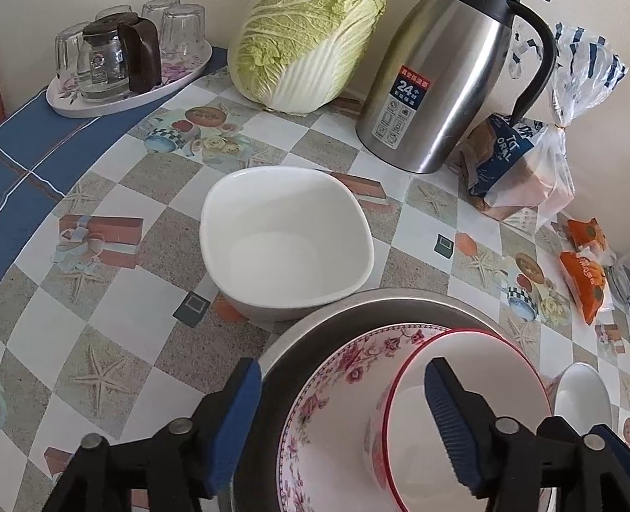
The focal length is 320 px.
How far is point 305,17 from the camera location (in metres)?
0.24

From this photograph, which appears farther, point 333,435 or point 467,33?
point 467,33

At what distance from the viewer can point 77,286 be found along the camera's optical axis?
8.13 inches

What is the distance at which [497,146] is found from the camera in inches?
12.43

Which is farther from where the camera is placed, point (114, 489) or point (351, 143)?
point (351, 143)

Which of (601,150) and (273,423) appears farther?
(601,150)

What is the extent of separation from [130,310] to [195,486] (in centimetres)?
18.8

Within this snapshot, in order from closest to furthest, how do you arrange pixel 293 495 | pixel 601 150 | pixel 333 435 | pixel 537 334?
pixel 293 495 → pixel 333 435 → pixel 537 334 → pixel 601 150

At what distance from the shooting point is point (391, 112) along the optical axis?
12.70 inches

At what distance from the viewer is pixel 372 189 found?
0.33m

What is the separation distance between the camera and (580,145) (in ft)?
1.16

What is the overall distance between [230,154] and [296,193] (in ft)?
0.39

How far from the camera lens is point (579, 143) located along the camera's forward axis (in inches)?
13.78

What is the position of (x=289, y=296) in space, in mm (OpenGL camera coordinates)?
(-19, -31, -243)

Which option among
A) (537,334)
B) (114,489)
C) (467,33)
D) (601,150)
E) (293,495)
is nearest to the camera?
(114,489)

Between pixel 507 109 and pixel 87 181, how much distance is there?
527mm

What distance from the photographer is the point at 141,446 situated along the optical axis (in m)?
0.07

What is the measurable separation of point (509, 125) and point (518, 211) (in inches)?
4.26

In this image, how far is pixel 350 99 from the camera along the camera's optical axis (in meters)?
0.43

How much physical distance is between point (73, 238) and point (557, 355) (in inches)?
19.99

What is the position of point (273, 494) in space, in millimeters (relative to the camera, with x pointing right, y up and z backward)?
(-22, -112, -120)

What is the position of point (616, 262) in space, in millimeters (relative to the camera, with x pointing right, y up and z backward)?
(529, 2, -378)

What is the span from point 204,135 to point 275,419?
0.30 meters
